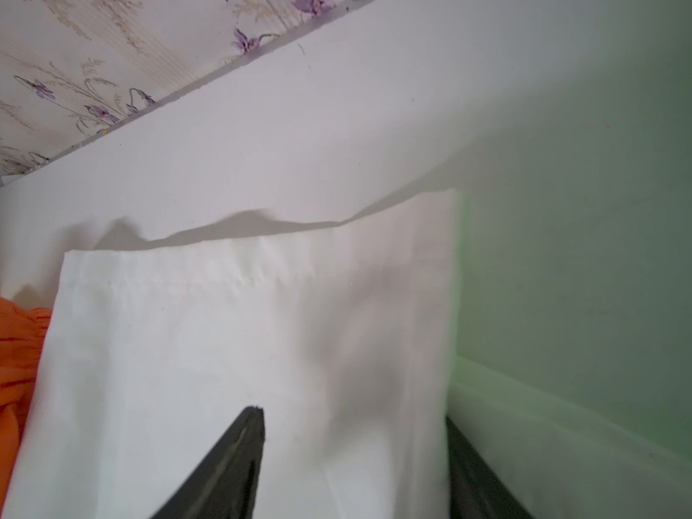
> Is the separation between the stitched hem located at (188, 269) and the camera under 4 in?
no
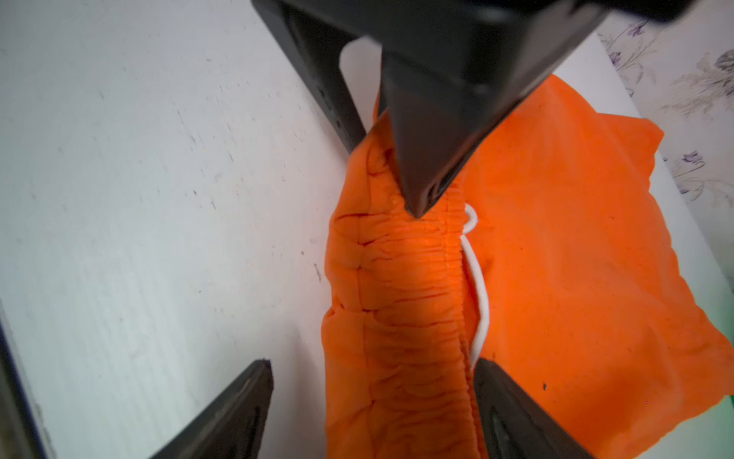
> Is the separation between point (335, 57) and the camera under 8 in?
yes
